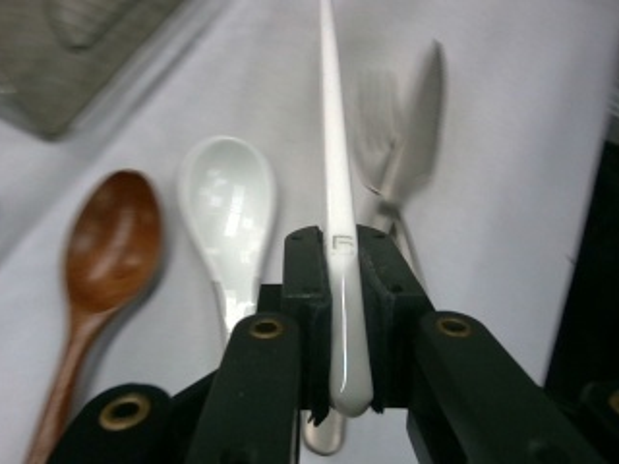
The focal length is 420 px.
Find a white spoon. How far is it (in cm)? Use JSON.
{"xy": [227, 190], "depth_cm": 19.5}
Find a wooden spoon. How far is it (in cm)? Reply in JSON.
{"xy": [117, 238], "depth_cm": 18.1}
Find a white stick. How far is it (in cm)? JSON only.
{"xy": [349, 383], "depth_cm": 7.6}
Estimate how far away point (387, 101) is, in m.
0.242
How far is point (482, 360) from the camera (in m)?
0.063
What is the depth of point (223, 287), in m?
0.179
